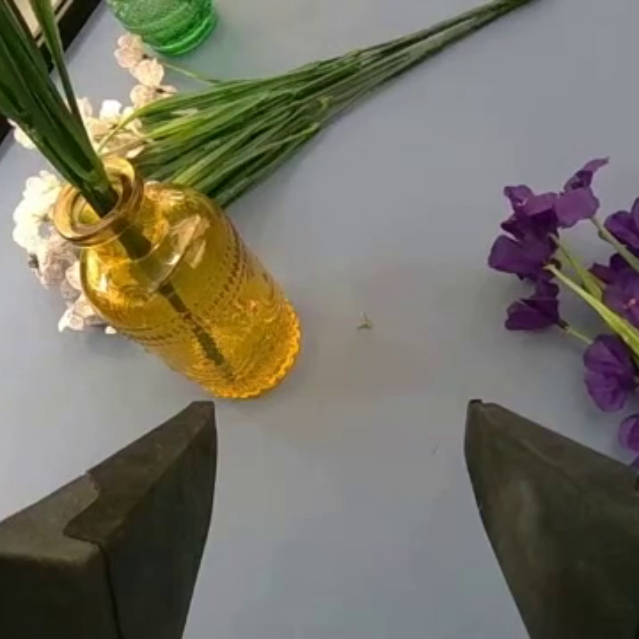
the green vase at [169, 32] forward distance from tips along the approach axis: 34 cm
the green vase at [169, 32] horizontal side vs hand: Left
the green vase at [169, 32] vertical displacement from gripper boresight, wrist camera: 11 cm up
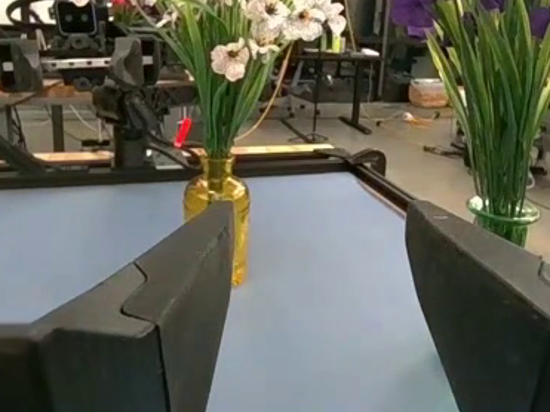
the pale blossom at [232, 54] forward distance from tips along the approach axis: 28 cm
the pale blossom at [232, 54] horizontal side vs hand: Left
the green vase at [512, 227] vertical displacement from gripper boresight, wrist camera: 11 cm down
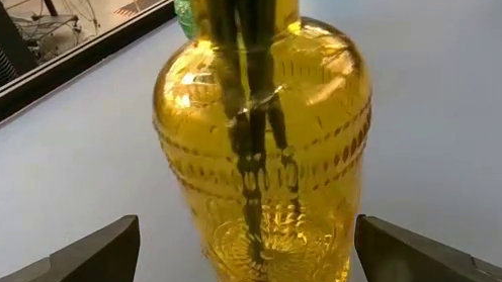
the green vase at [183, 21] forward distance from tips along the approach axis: 23 cm
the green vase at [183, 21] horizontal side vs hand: Left
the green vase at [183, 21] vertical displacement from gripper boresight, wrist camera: 8 cm up
